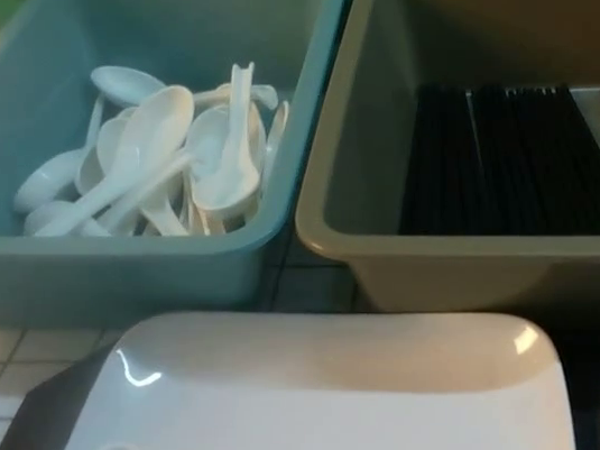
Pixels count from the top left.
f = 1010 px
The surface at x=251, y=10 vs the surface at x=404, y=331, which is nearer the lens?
the surface at x=404, y=331
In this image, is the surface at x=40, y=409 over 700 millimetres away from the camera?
nope
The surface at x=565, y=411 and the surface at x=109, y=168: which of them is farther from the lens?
the surface at x=109, y=168
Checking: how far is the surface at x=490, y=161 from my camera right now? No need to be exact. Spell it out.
six hundred fifty-three millimetres
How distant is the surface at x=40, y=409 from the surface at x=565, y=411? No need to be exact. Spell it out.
two hundred fifty-seven millimetres
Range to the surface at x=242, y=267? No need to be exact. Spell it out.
five hundred twenty-two millimetres
